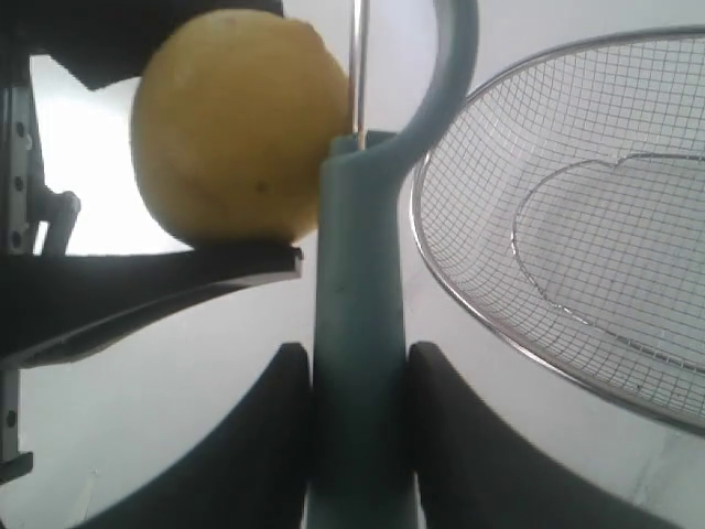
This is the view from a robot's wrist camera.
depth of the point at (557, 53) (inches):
13.0
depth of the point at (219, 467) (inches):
2.9
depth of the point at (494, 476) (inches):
2.7
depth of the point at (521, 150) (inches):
14.4
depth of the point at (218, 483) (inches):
2.8
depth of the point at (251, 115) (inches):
4.7
